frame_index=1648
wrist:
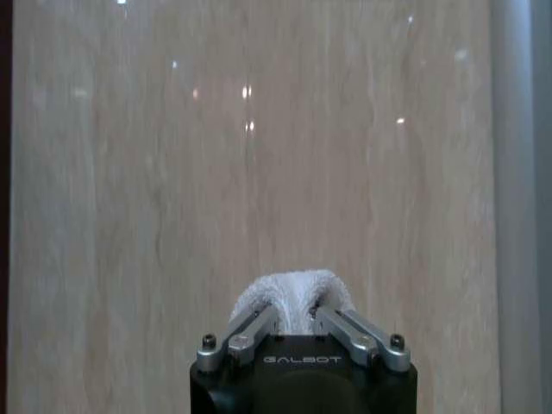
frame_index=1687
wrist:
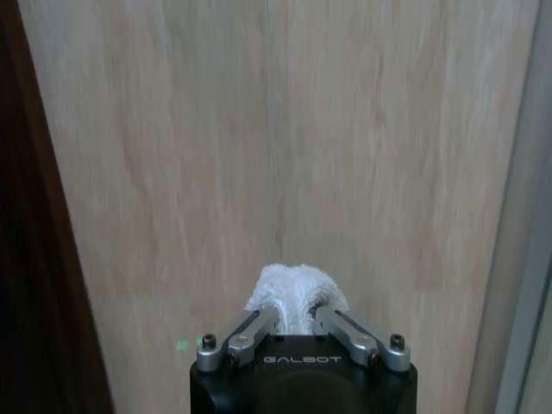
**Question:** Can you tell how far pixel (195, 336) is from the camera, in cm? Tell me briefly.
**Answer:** Looks like 38.7 centimeters.

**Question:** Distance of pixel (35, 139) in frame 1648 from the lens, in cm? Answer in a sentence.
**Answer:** Pixel (35, 139) in frame 1648 sits about 27.0 centimeters away.

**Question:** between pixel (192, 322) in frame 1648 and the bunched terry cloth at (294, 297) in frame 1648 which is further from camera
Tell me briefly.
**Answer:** pixel (192, 322) in frame 1648

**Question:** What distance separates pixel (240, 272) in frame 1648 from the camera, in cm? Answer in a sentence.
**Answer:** Pixel (240, 272) in frame 1648 sits about 26.9 centimeters away.

